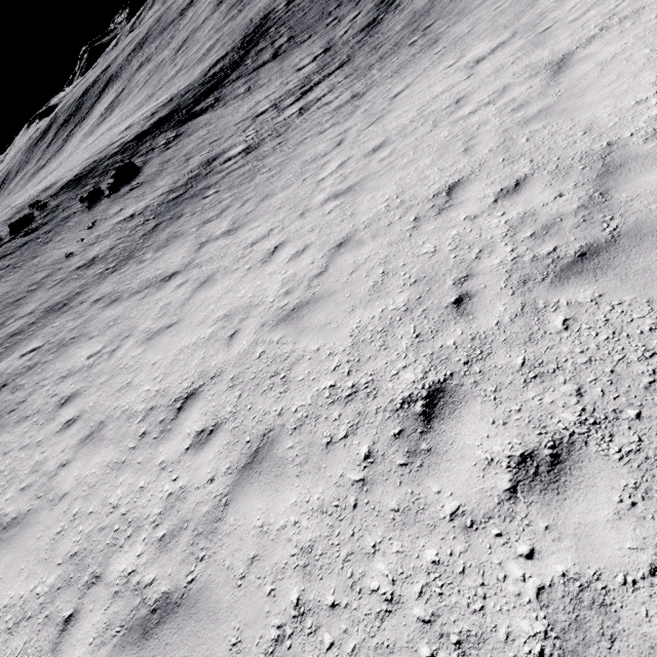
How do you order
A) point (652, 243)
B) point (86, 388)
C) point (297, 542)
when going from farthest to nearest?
point (86, 388) → point (652, 243) → point (297, 542)

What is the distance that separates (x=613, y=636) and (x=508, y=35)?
13201 mm

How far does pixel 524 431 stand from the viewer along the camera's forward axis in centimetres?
280

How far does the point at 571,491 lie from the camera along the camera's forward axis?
2406mm

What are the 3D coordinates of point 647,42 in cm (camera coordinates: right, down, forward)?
(553, -496, 570)

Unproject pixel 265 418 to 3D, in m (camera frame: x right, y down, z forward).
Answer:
(-0.84, 1.20, 4.39)

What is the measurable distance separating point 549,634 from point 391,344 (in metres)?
2.79

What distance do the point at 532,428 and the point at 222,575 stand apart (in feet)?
10.6

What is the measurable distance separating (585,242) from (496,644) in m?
3.90

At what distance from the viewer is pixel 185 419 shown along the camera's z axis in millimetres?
5242

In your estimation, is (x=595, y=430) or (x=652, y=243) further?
(x=652, y=243)

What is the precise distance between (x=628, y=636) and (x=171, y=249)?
13059 millimetres

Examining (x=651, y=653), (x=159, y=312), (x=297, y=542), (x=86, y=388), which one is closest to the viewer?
(x=651, y=653)

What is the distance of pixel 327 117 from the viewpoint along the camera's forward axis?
13930mm

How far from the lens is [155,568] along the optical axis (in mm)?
3670

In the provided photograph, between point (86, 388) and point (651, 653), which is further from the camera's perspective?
point (86, 388)

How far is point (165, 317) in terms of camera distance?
27.1ft

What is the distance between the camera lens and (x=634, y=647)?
1842mm

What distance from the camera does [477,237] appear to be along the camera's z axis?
471 cm

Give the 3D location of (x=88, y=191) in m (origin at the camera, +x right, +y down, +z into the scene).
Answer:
(-16.04, -9.17, 21.98)

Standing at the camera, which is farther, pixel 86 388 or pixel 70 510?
pixel 86 388

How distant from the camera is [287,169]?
12.0m

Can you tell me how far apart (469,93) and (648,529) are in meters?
9.58
